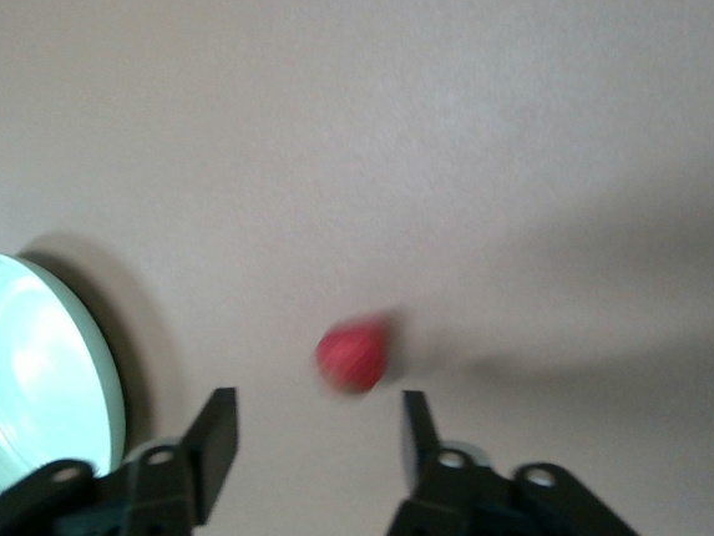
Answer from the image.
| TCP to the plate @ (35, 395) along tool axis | 178 mm |
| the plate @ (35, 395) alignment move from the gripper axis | left: 219 mm, then down: 75 mm |
